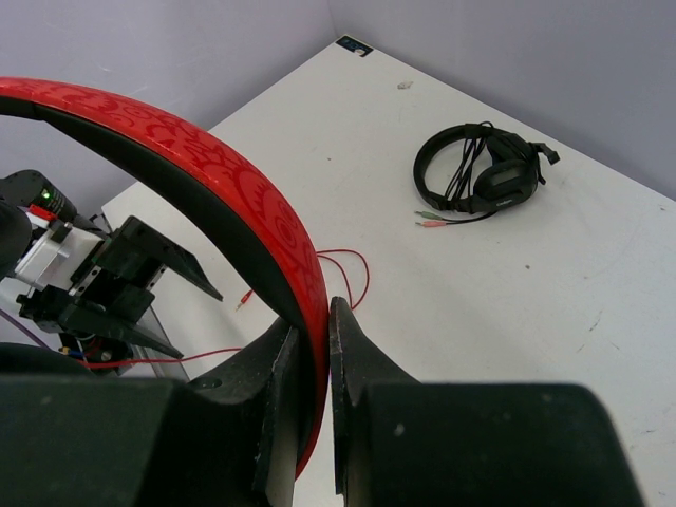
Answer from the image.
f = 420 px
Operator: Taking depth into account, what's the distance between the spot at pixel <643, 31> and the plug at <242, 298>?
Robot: approx 64.5 centimeters
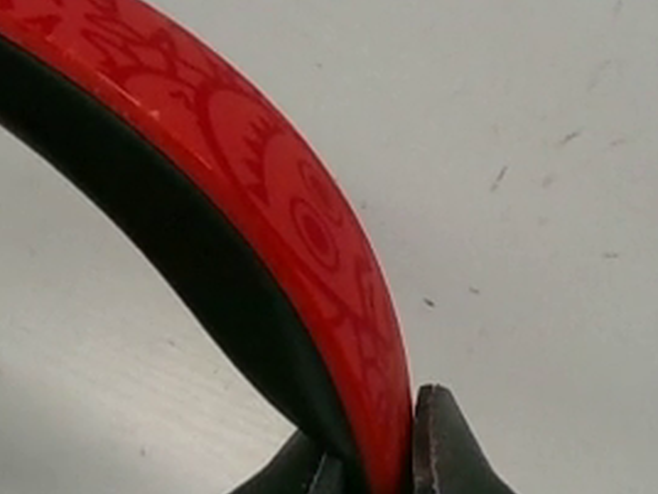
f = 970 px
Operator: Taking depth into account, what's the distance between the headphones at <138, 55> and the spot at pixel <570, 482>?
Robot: approx 34.9 centimeters
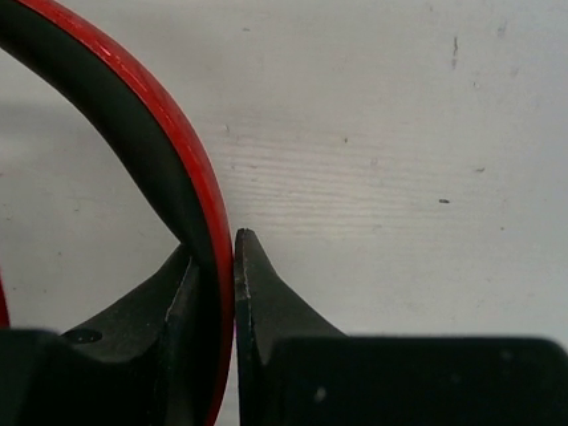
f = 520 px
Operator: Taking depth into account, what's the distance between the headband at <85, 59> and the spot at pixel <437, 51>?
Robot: approx 18.3 centimeters
